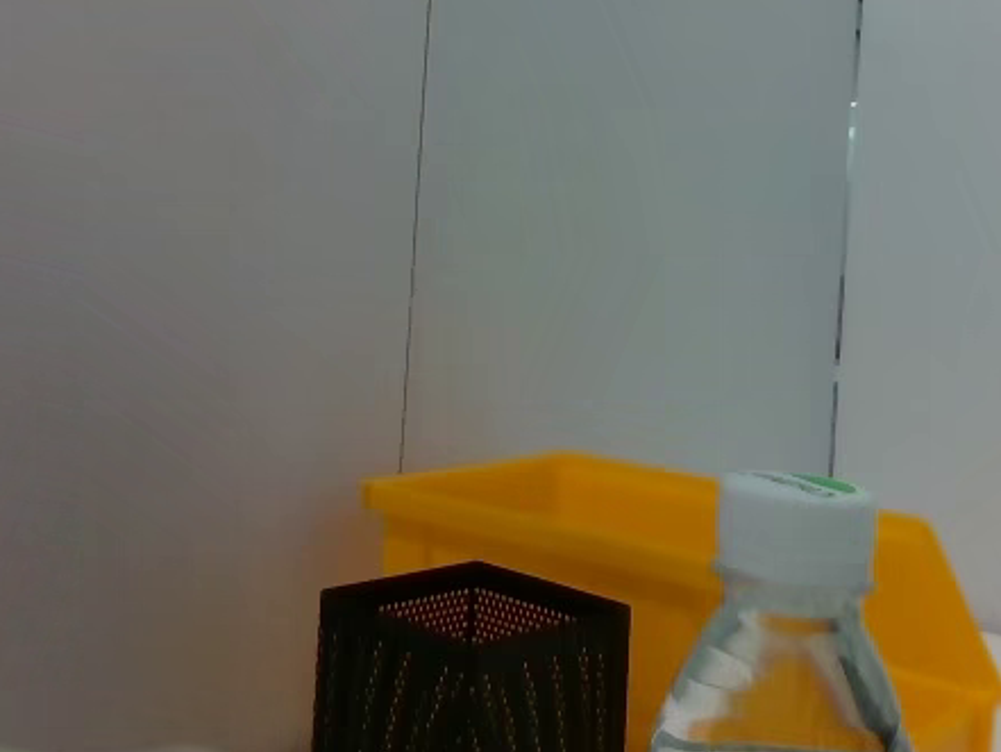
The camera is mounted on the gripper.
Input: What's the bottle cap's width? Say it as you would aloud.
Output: three centimetres
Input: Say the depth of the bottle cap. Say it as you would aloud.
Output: twenty-seven centimetres
